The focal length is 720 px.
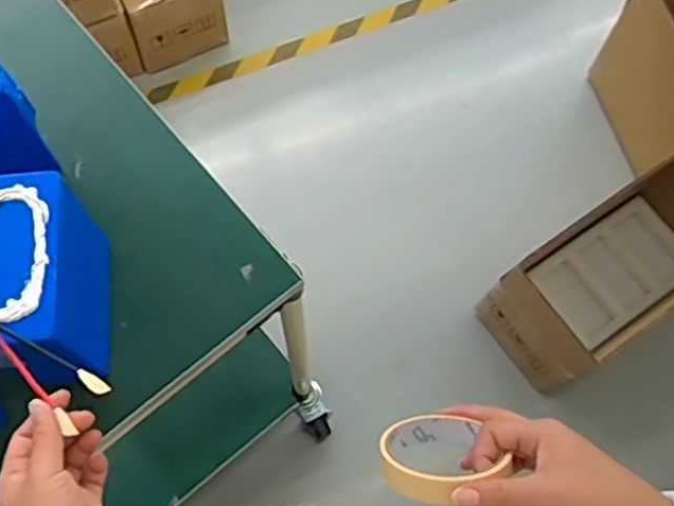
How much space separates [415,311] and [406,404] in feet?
0.741

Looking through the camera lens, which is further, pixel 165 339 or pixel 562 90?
pixel 562 90

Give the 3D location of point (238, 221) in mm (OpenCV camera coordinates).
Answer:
(-97, -31, 706)

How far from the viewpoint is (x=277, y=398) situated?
3.932 ft

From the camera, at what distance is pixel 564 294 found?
1400 mm

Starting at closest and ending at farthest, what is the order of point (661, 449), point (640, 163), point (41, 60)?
point (41, 60), point (640, 163), point (661, 449)

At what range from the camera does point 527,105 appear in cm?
161.3

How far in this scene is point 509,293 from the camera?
1216 mm

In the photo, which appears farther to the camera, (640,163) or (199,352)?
(640,163)

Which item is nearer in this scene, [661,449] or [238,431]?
[238,431]

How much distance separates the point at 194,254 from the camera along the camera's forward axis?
0.700 metres

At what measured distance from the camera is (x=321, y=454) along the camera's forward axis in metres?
1.322

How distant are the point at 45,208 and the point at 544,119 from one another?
1296 mm

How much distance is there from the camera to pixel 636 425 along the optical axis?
1914mm

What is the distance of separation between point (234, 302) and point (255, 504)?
72.4 cm

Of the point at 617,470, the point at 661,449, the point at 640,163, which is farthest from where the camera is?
the point at 661,449

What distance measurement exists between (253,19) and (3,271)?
1457 millimetres

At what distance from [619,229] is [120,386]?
110.4 centimetres

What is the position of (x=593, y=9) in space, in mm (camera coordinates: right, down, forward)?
(531, -505, 1526)

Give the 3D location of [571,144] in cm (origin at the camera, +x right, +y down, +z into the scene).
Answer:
(52.4, -24.2, 164.6)

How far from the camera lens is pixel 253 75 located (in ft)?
5.220

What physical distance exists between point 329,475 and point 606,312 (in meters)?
0.597

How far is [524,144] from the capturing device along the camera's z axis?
164.6 cm
